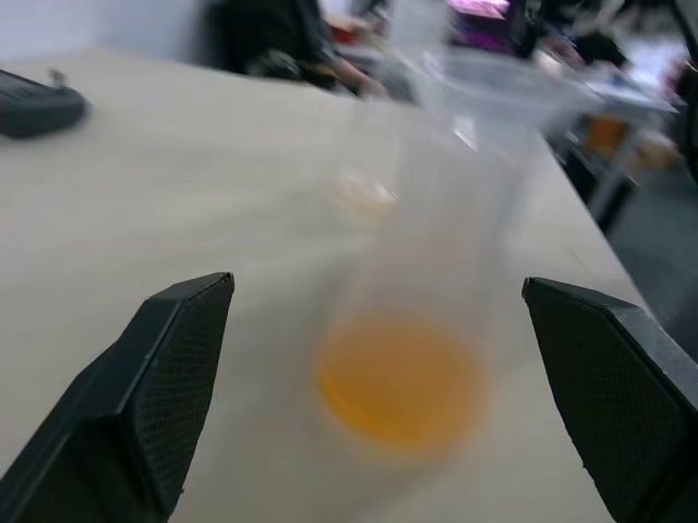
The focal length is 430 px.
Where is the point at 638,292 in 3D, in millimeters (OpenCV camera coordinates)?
(226, 23, 335)

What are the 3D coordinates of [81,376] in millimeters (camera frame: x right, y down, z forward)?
(-39, 16, 60)

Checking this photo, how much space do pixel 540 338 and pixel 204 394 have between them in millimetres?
73

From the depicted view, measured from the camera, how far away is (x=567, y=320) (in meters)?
0.08

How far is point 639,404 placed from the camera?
63mm

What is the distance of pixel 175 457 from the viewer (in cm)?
6.8

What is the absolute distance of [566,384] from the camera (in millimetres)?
83

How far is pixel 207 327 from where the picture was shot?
83mm

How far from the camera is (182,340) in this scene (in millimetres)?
70

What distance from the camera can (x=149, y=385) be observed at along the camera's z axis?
60 millimetres

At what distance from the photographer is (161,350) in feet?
0.21

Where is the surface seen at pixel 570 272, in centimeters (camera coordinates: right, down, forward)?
(17.4, 0.7, 33.9)

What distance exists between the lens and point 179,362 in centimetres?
6.8
